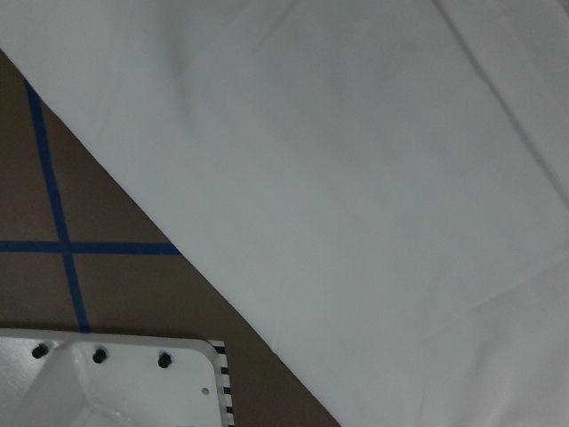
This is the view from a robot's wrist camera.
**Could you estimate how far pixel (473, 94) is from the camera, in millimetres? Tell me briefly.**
Pixel (473, 94) is at a depth of 255 millimetres.

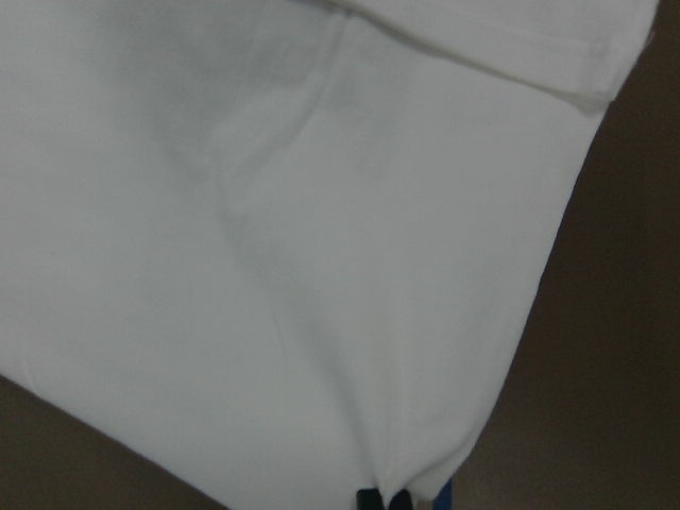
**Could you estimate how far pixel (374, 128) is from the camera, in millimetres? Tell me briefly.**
Pixel (374, 128) is at a depth of 248 millimetres.

